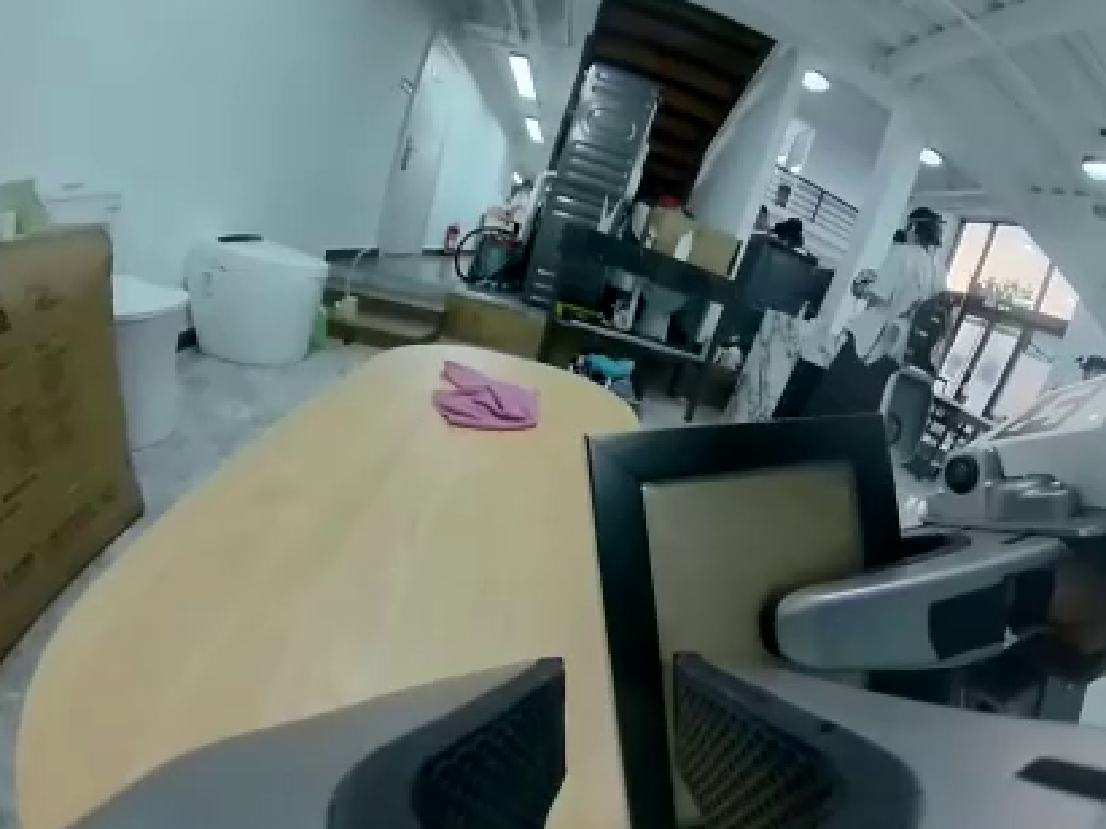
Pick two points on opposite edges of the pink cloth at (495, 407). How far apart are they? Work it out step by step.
Physical span ~ 15.6 cm
Opposite edges: (438, 389), (538, 421)
Span in the image = sqrt((538 - 438)**2 + (421 - 389)**2) = 105 px
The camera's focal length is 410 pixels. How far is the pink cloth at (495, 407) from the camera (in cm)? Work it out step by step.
Distance from the camera = focal length * physical span / span in the image = 410 * 15.6 / 105 = 60.9 cm
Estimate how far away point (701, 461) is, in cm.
12.4
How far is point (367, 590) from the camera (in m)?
0.259
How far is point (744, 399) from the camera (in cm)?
260.7
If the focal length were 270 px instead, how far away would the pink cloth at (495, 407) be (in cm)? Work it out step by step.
Distance from the camera = focal length * physical span / span in the image = 270 * 15.6 / 105 = 40.1 cm
